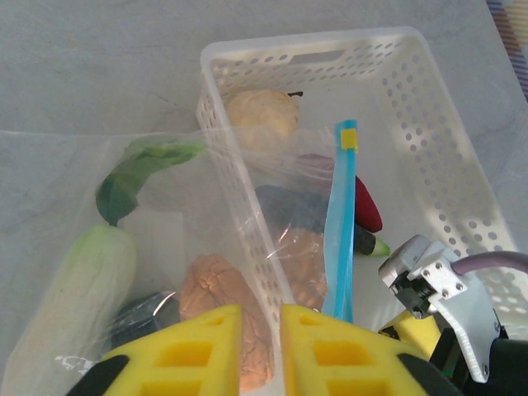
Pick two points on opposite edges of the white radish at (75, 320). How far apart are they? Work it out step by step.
Actual size: about 5.2 cm
Opposite edges: (41, 301), (107, 338)
Size in the image = sqrt((107 - 41)^2 + (338 - 301)^2) = 76 px
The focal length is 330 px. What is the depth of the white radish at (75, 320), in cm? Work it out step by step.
Distance = focal length * actual size / size in the image = 330 * 5.2 / 76 = 22.6 cm
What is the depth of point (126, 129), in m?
0.29
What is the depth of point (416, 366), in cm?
6.0
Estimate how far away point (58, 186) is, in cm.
26.2
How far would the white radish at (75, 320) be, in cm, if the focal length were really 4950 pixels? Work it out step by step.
Distance = focal length * actual size / size in the image = 4950 * 5.2 / 76 = 338.7 cm
